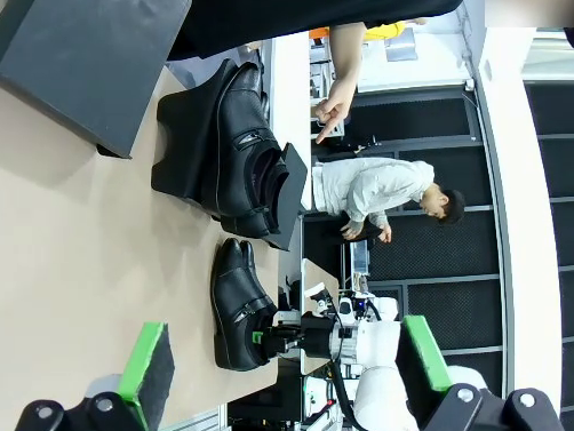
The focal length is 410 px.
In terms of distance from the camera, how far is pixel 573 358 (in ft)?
12.10

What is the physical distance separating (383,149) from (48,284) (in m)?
5.43

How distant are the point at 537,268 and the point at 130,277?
15.430 feet

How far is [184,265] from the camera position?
701 mm

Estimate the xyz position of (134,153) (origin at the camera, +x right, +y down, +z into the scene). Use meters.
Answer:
(-0.222, -0.090, 0.572)

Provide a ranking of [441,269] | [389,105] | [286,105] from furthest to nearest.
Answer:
[389,105], [441,269], [286,105]

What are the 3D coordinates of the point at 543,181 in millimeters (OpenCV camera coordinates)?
(3056, -406, 4284)

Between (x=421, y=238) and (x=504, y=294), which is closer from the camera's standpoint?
(x=504, y=294)

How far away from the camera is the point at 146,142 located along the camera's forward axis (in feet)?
1.99

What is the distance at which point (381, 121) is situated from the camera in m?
5.61

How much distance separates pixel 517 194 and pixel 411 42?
2.54 metres

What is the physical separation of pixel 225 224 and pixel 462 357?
4750 mm

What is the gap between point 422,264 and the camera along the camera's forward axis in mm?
5058

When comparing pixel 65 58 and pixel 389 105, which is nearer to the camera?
pixel 65 58

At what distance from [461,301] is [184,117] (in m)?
4.84

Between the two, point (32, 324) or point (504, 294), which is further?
point (504, 294)

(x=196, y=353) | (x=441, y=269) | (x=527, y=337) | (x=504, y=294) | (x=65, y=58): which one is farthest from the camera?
(x=441, y=269)

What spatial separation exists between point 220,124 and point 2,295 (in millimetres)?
409

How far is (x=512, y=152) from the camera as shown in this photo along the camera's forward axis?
4.49m

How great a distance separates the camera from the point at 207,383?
2.428 feet

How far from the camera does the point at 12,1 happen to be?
0.980 feet

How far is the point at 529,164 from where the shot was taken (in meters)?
4.39

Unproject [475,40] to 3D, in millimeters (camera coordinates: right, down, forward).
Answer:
(2449, -2276, 4695)
